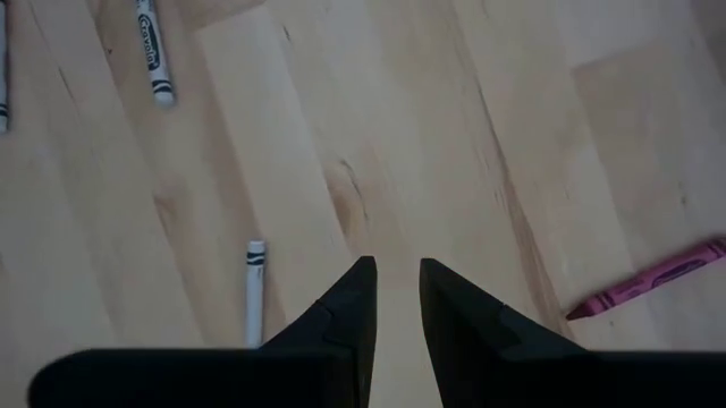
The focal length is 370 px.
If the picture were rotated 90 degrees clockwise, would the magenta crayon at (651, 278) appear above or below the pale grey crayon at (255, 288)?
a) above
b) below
b)
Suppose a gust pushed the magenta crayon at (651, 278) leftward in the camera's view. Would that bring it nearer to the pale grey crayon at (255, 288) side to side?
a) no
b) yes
b)
